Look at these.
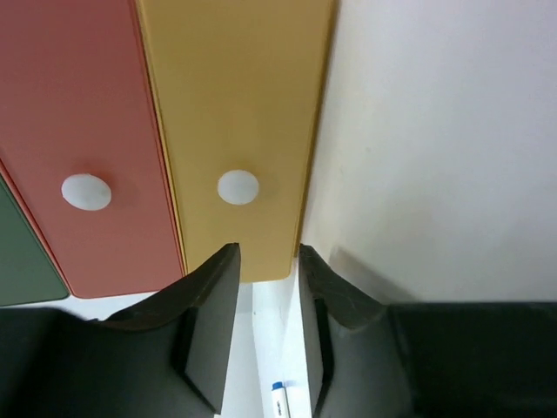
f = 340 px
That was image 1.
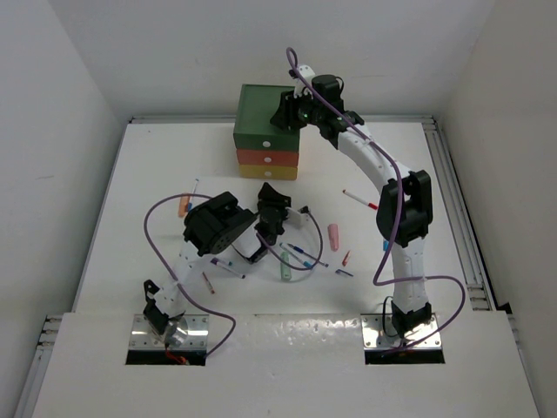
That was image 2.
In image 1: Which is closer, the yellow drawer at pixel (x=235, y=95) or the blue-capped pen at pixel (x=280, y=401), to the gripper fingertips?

the yellow drawer

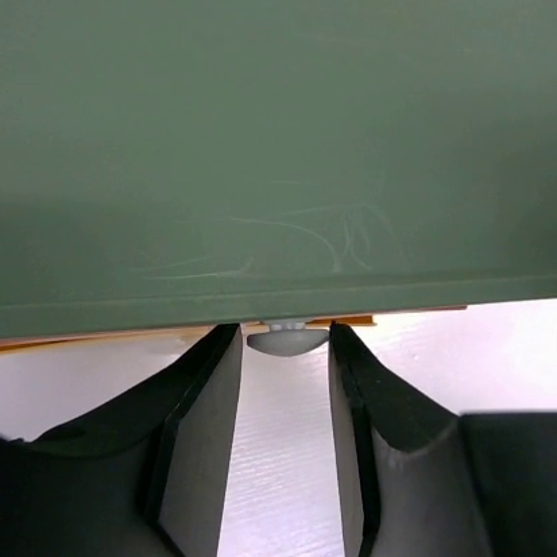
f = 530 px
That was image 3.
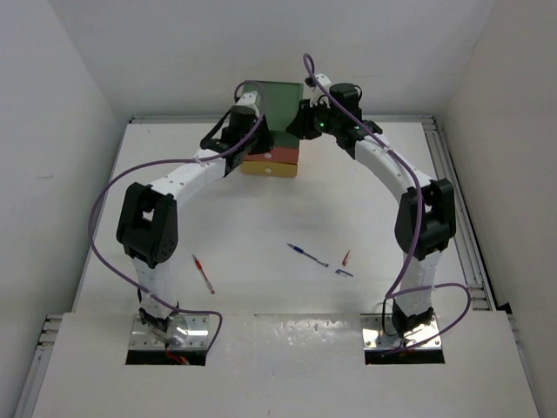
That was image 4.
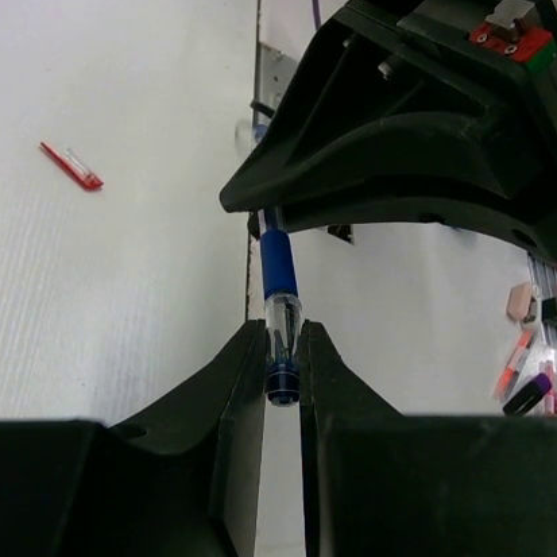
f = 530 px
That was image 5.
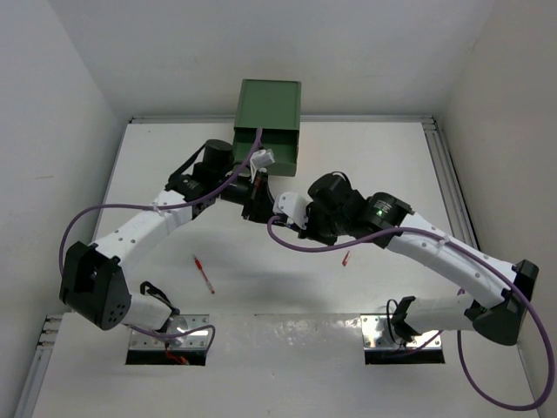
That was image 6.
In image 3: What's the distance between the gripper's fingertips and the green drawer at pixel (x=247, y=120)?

around 6.4 cm

